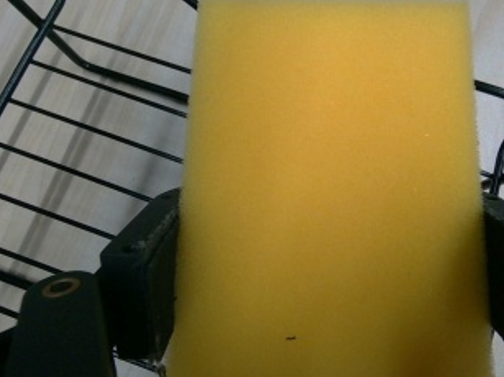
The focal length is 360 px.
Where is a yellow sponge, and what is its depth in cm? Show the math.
Position in the image: (332, 263)
Edge pixels: (183, 189), (478, 189)
Span in the image = 478 - 183 = 295 px
Real span ~ 6.8 cm
Distance = focal length * real span / span in the image = 360 * 6.8 / 295 = 8.3 cm
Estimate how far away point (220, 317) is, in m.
0.076
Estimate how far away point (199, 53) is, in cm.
8.6
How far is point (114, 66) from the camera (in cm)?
17.6
